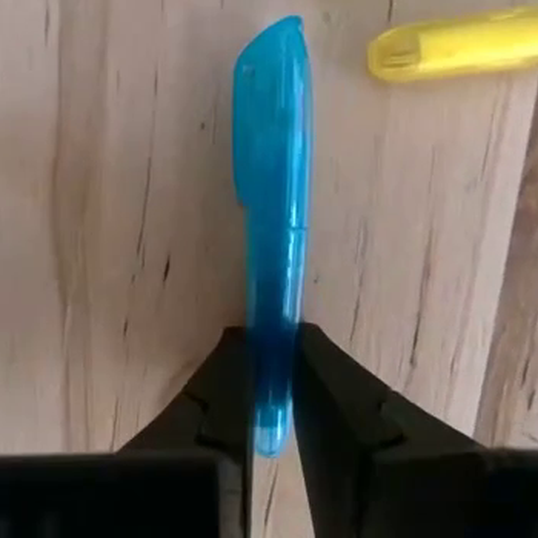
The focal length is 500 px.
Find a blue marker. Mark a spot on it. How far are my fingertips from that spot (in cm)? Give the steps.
Where the fingertips would meet: at (277, 349), depth ≈ 10.9 cm
Blue marker: at (272, 202), depth ≈ 7.8 cm
Ahead = object depth - fingertip depth = 7.8 - 10.9 = -3.1 cm
Right of the fingertips ≈ -0.4 cm
Down from the fingertips ≈ -2.8 cm
Distance = √(ahead² + right² + down²) = √((-3.1)² + (-0.4)² + (-2.8)²) = 4.2 cm
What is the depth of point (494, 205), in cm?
8.2
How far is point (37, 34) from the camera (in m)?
0.073
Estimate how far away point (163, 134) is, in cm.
7.5
